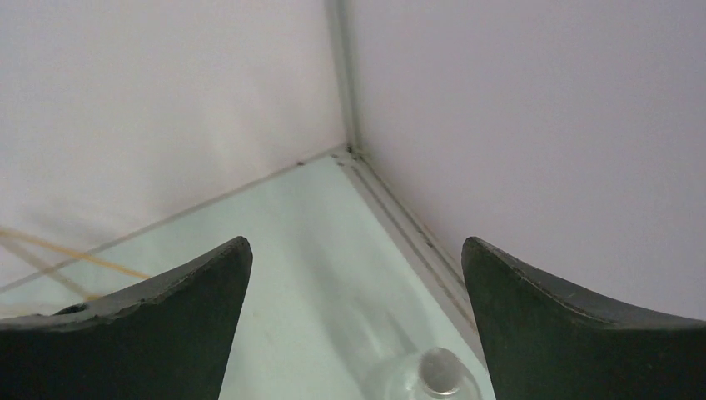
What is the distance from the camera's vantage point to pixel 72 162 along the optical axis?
0.568 meters

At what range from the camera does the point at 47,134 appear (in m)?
0.527

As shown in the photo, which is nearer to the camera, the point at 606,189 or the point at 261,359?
the point at 606,189

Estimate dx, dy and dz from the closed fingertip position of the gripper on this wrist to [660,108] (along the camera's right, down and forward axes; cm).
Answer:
(20.3, -7.9, 8.6)

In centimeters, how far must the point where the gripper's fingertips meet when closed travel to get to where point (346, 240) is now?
48.0

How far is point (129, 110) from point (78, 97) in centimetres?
6.5

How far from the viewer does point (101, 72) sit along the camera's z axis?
50.9 cm

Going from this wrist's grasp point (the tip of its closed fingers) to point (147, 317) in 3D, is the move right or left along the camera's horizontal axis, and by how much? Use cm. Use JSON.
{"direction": "left", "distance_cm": 4.5}

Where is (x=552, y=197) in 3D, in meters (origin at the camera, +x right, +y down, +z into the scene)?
(0.195, -0.004, 0.354)

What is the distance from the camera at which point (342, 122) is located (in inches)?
30.54

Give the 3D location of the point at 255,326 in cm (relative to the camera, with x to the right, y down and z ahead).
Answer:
(-15.3, 19.0, 54.0)

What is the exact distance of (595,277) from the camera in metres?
0.343

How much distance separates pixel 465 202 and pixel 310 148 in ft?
1.280

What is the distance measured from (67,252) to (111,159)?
0.226m

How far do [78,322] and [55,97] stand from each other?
1.979 feet

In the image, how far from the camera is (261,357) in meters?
0.510

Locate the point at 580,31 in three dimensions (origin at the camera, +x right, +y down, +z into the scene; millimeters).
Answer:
(165, -125, 261)

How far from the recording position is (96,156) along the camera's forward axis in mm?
580

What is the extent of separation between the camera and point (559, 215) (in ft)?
1.162

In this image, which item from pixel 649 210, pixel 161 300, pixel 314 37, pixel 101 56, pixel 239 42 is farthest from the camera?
pixel 314 37

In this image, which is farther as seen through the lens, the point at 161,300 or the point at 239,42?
the point at 239,42

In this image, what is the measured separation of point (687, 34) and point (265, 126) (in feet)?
2.004

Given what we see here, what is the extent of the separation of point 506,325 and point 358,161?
694mm

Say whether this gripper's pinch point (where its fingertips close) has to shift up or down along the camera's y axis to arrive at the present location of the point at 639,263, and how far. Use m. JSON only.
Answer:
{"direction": "down", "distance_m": 0.035}

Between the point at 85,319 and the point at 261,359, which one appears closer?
the point at 85,319

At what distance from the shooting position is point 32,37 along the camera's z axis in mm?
452

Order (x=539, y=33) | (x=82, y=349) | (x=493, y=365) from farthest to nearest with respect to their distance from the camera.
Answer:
(x=539, y=33) > (x=493, y=365) > (x=82, y=349)
